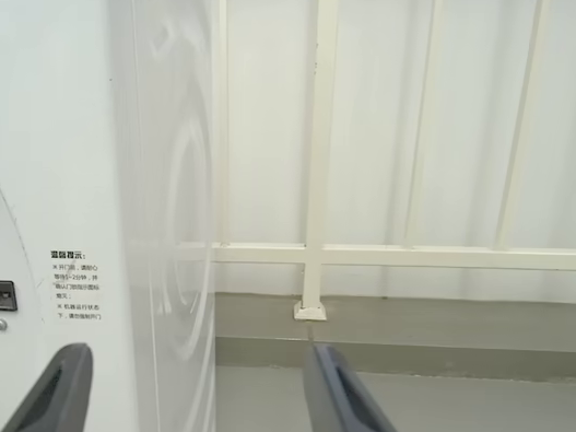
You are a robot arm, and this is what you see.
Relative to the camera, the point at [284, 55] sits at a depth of 1128 millimetres.
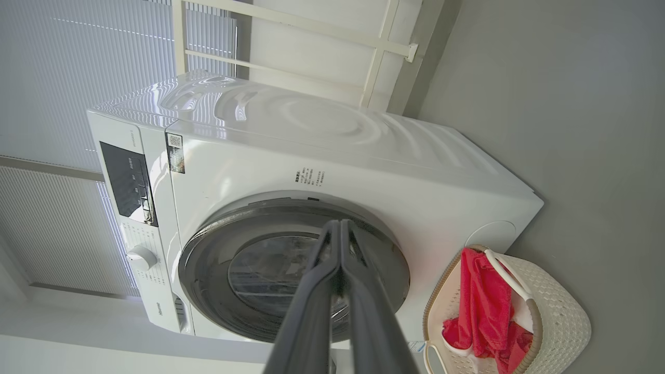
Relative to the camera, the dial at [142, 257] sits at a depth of 518 millimetres.
